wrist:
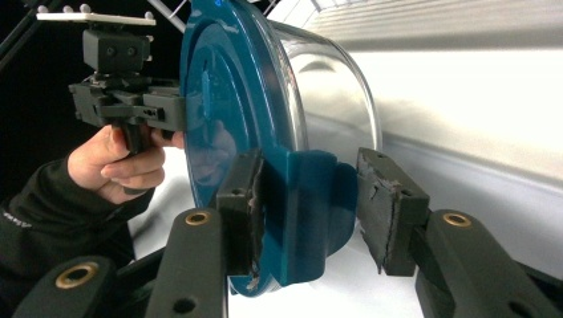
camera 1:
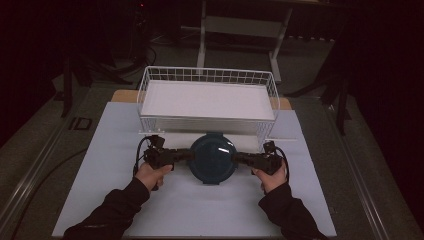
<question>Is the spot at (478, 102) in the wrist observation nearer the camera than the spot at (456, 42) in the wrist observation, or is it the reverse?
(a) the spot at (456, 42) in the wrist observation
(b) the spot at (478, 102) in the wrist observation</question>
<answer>(b)</answer>
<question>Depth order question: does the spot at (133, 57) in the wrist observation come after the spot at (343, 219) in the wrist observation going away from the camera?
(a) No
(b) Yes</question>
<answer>(b)</answer>
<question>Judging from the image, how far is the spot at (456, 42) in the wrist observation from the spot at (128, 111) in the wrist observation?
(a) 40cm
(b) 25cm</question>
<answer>(b)</answer>
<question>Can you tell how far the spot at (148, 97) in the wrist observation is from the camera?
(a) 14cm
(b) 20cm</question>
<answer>(b)</answer>
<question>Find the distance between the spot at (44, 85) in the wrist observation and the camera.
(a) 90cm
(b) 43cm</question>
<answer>(a)</answer>
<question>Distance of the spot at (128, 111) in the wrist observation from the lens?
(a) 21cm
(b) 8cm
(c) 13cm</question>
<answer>(a)</answer>
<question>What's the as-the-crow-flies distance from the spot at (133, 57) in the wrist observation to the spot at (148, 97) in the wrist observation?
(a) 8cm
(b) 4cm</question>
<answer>(a)</answer>
